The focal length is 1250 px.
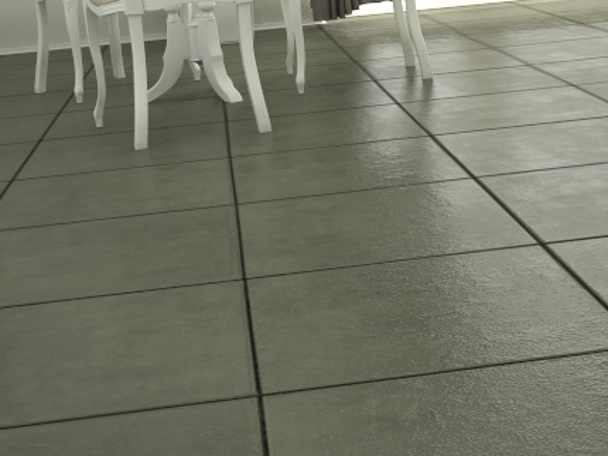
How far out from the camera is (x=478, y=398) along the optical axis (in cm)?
180

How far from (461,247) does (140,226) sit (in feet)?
2.64

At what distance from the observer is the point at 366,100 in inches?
171

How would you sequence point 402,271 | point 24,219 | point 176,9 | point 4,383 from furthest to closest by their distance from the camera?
point 176,9
point 24,219
point 402,271
point 4,383

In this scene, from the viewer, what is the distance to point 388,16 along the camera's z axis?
23.8 ft

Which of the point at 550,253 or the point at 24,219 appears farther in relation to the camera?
the point at 24,219

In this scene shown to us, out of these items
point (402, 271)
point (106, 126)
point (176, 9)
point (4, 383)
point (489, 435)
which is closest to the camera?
point (489, 435)

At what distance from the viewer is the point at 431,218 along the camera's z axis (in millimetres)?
2752

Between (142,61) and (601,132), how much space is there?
1400 millimetres

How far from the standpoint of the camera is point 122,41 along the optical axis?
279 inches

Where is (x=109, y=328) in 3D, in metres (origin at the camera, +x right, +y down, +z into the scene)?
(-0.34, 0.17, 2.25)

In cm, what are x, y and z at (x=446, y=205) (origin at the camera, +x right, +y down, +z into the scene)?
(32, -5, 284)

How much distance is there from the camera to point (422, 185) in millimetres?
3051

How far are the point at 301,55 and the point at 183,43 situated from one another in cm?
47

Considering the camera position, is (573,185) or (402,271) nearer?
(402,271)

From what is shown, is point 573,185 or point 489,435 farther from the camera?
point 573,185

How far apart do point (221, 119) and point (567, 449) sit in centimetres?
278

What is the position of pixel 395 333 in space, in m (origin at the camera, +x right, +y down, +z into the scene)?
(0.15, 0.17, 2.08)

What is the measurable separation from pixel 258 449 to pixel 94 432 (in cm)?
26

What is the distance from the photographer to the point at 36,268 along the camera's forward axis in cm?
266

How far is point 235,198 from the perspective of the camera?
122 inches

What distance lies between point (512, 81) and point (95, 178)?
1.70 metres

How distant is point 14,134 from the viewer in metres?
4.33
